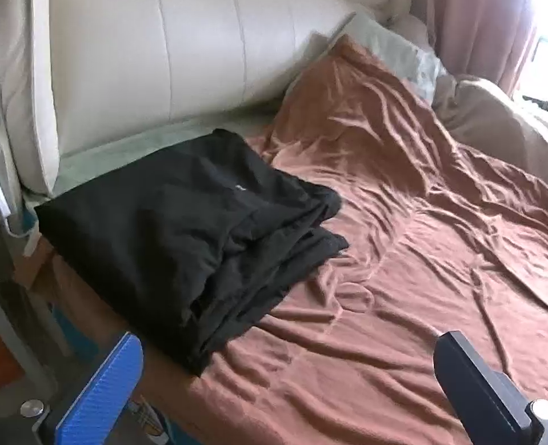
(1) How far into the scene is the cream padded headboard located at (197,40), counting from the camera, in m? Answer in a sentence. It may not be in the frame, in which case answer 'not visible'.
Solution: The distance between the lens and the cream padded headboard located at (197,40) is 0.645 meters.
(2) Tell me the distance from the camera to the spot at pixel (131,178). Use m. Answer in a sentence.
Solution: Seen from the camera, the spot at pixel (131,178) lies at a depth of 0.392 meters.
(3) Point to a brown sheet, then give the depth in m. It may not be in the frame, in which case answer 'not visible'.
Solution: (454,303), 0.474 meters
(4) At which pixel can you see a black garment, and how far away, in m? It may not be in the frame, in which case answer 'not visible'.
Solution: (203,234), 0.320 meters
